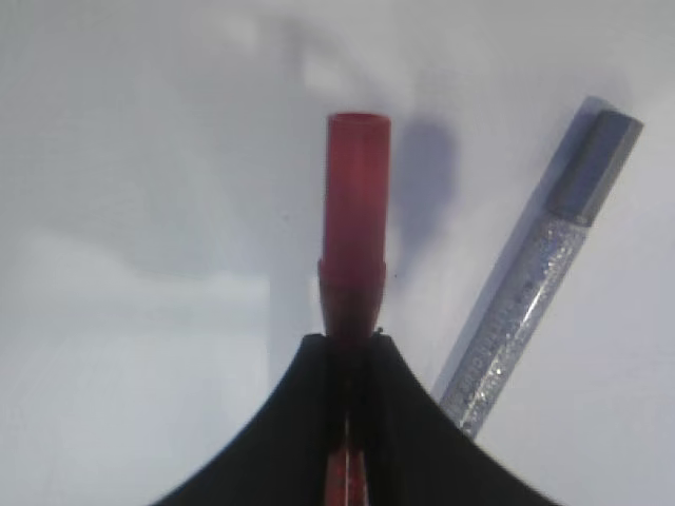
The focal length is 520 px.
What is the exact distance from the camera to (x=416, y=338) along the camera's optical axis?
0.560ft

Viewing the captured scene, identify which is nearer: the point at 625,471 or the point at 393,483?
the point at 393,483

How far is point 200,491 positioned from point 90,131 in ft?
0.385

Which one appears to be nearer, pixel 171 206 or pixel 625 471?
pixel 171 206

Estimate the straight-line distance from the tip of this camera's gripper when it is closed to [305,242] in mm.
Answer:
51

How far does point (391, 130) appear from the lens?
151mm

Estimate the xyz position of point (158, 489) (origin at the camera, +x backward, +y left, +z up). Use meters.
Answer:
(-0.184, 0.063, -0.089)

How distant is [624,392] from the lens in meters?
0.179

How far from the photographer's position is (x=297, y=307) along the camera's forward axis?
166 mm

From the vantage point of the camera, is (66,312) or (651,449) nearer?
(66,312)

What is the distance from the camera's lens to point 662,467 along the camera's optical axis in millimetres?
188

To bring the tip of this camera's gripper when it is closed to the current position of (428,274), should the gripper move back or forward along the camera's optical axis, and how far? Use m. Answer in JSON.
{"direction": "forward", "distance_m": 0.044}

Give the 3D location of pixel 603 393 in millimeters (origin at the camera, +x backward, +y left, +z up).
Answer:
(-178, -90, -54)

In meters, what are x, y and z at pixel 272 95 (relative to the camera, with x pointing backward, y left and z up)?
(-0.147, 0.019, 0.040)

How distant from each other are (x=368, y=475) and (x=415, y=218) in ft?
0.264

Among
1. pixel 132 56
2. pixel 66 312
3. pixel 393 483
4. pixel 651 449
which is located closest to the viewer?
pixel 393 483

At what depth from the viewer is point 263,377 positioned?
6.81 inches

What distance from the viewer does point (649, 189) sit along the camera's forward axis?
159 millimetres

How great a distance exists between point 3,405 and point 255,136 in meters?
0.123

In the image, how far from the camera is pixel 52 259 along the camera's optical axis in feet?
0.522

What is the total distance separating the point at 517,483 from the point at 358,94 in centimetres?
11.0

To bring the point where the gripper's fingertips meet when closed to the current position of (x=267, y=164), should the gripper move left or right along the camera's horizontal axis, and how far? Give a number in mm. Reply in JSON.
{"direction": "left", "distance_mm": 23}

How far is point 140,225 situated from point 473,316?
0.354 feet

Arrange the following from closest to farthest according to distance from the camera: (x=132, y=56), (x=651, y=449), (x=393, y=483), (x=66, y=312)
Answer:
(x=393, y=483) → (x=132, y=56) → (x=66, y=312) → (x=651, y=449)

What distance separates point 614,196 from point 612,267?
0.023 metres

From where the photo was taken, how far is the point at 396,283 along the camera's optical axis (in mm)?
165

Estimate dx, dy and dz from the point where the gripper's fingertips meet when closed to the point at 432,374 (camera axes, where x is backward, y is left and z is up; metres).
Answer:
(-0.054, -0.030, -0.015)
